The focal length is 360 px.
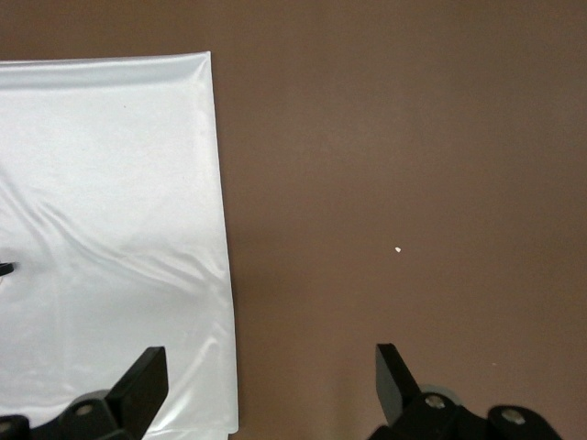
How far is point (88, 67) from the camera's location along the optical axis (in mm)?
575

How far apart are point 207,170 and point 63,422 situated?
53.2 centimetres

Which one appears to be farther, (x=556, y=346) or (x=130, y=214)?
(x=556, y=346)

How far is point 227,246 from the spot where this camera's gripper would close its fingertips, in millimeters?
470

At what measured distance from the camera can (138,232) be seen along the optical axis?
61.3cm

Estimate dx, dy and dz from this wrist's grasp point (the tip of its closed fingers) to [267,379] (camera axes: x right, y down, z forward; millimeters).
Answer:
(-42, 233, 492)

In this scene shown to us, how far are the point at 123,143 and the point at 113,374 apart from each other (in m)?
0.416

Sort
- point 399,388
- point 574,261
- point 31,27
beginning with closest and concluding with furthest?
point 399,388 < point 31,27 < point 574,261

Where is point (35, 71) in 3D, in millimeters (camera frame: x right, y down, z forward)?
(-424, -245, 572)

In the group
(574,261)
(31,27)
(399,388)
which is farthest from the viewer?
(574,261)

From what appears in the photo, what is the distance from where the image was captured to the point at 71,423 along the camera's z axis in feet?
0.319

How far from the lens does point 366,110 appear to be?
604 mm

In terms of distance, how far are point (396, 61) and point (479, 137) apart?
7.71 inches

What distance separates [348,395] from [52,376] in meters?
0.544

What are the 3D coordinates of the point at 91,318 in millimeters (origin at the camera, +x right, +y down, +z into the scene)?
(-364, 173, 627)

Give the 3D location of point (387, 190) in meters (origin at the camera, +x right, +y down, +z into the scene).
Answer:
(0.161, -0.055, 0.622)

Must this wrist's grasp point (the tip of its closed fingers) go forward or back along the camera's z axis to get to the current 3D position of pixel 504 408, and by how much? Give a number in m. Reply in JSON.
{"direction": "back", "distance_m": 0.063}

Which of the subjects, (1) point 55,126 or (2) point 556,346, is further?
(2) point 556,346

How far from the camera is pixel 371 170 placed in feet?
2.022

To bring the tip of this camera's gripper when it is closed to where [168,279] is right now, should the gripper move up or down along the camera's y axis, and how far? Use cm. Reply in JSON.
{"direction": "down", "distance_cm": 4.2}

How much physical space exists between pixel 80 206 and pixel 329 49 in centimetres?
50.0

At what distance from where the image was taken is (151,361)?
0.137 meters

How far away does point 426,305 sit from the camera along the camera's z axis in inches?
25.60

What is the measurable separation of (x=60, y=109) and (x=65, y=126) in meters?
0.028

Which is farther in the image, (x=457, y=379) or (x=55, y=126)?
(x=457, y=379)

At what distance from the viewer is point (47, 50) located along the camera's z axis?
57.2cm

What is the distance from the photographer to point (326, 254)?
0.631 m
